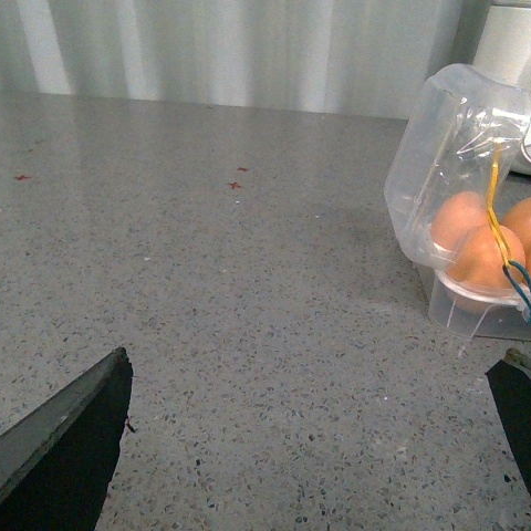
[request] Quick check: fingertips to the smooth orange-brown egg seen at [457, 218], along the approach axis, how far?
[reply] ~13.3 cm.
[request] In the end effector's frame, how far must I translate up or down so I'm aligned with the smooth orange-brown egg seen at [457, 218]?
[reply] Down 2.1 cm.
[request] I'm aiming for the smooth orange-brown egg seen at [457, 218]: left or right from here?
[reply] Right.
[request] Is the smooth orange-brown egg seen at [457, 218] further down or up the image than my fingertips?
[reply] Up.
